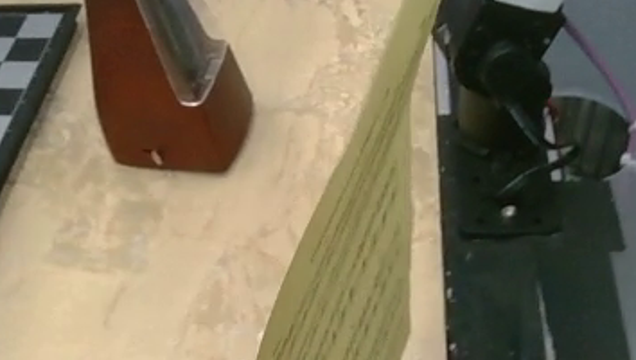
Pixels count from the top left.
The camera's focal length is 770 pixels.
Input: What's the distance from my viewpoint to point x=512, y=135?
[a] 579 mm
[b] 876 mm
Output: [a] 579 mm
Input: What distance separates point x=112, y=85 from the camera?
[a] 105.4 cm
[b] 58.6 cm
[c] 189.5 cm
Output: [b] 58.6 cm
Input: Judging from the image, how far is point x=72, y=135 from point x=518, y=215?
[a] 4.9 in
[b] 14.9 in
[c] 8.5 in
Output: [b] 14.9 in
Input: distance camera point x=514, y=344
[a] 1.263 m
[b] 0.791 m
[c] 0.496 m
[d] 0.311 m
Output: [c] 0.496 m
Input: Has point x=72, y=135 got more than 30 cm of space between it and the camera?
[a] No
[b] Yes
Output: [b] Yes
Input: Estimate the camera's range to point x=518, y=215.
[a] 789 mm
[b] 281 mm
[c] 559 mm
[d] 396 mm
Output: [c] 559 mm
